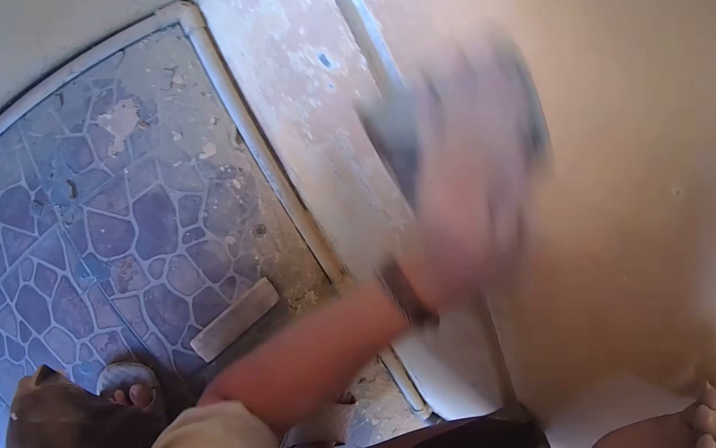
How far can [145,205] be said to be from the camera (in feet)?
1.30

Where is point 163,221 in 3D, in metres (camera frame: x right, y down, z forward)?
(-0.258, -0.006, 0.411)

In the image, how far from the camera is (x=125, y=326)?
1.266ft

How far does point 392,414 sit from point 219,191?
1.743ft

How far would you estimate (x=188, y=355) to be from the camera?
433mm

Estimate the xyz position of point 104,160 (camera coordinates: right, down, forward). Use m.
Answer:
(-0.328, -0.086, 0.359)

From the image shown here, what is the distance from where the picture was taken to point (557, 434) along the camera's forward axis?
0.29m

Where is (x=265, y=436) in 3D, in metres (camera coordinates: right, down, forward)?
(-0.074, 0.161, 0.225)

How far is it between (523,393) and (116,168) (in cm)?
56.0

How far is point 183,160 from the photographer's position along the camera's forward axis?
418 mm

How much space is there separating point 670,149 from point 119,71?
547 millimetres

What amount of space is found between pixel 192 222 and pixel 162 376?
0.753 feet

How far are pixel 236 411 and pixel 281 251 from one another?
11.73 inches

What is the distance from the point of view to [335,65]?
10.45 inches

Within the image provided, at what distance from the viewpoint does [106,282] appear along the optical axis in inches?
14.64

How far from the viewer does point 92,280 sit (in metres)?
0.36

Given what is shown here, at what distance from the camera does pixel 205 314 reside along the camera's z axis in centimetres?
44.8
